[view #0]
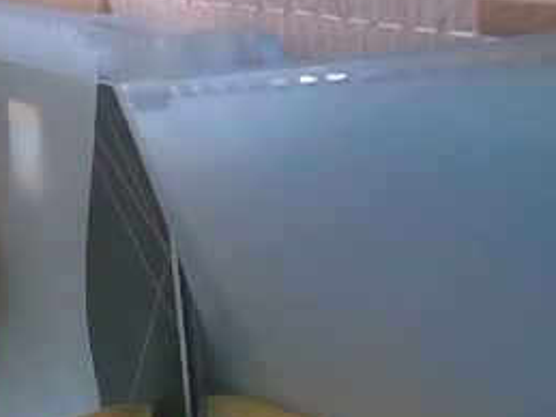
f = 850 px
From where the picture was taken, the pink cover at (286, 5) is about 2.9 inches away.
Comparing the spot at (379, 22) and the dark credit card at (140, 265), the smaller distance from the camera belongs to the spot at (379, 22).
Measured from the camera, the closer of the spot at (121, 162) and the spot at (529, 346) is the spot at (529, 346).
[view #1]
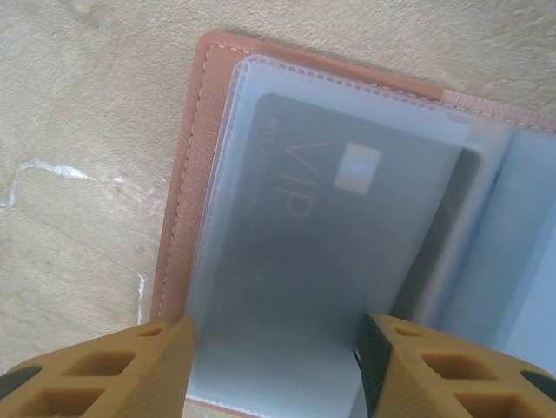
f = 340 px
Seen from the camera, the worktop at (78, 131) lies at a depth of 3.7 inches.
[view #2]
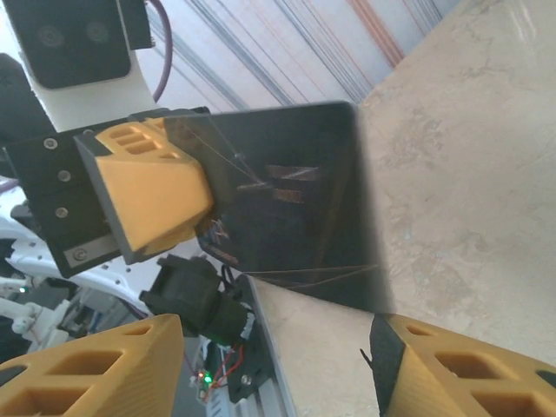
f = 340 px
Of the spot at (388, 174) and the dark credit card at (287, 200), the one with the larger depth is the spot at (388, 174).
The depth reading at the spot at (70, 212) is 6.2 inches.
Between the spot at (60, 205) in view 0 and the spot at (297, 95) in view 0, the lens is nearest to the spot at (297, 95) in view 0.
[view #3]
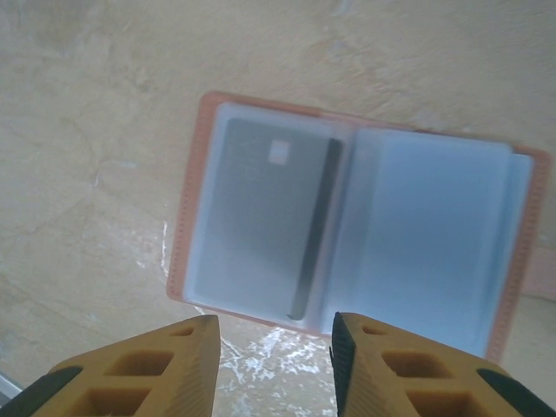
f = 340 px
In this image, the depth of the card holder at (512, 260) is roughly 5.9 inches.
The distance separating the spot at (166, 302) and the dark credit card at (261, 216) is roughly 2.8 inches.
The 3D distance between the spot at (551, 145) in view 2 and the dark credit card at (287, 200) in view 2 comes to 14.5 inches.
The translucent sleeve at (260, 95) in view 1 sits 3.4 inches from the camera.
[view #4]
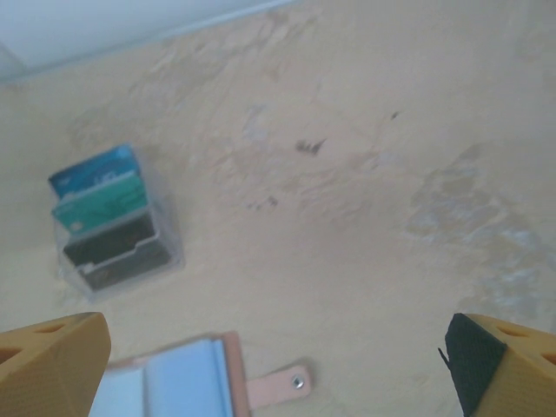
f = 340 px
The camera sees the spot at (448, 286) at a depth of 11.1 inches.
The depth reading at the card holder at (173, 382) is 11.3 inches.
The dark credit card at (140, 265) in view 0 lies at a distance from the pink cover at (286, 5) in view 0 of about 1.4 inches.
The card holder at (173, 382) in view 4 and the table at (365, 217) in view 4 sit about 8.8 inches from each other.
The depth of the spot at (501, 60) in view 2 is 17.9 inches.
